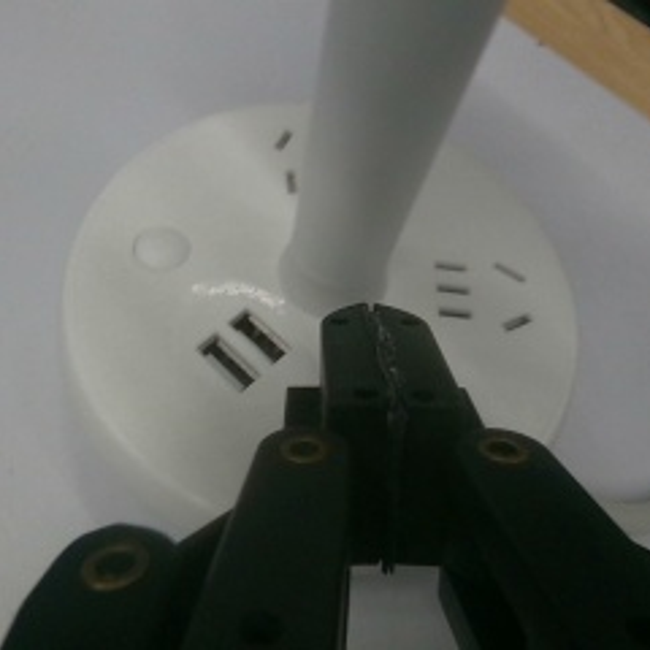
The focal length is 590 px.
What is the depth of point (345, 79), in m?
0.082
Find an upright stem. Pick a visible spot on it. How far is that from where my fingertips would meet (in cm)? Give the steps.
Where the fingertips would meet: pixel (356, 370), depth: about 11.2 cm
Upright stem: pixel (380, 150), depth: about 8.9 cm
Forward = object depth - fingertip depth = 8.9 - 11.2 = -2.3 cm
Right of the fingertips: about 0.2 cm
Down from the fingertips: about -3.5 cm
Total distance = sqrt(forward^2 + right^2 + down^2) = sqrt((-2.3)^2 + 0.2^2 + (-3.5)^2) = 4.2 cm
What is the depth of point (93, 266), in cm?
12.4
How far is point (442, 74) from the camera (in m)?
0.078
